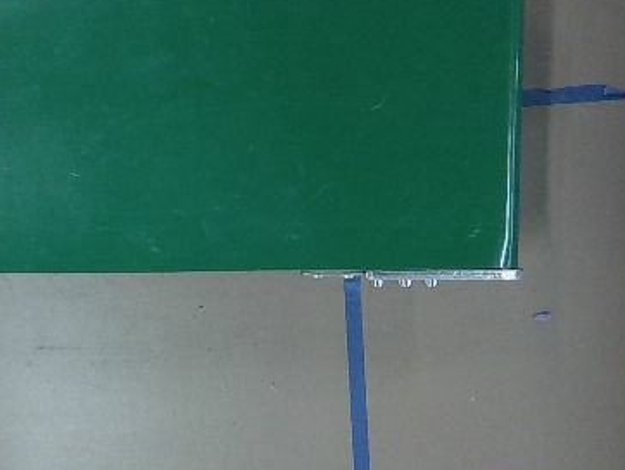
Who is nearer to the camera, the spot at pixel <458, 106> or the spot at pixel <28, 362>?
the spot at pixel <458, 106>

the depth at the spot at pixel <505, 232>?
approx. 41.4 cm

Which is further off, the spot at pixel <197, 356> or the spot at pixel <99, 133>?
the spot at pixel <197, 356>

From the camera, how far is the spot at pixel <297, 171>?
approx. 40.6 cm

I'd like the distance from the camera to the spot at pixel <427, 218>.
approx. 41.1 cm

Say how far the spot at pixel <297, 171> is from the spot at pixel <458, 106>.
approx. 8.7 cm

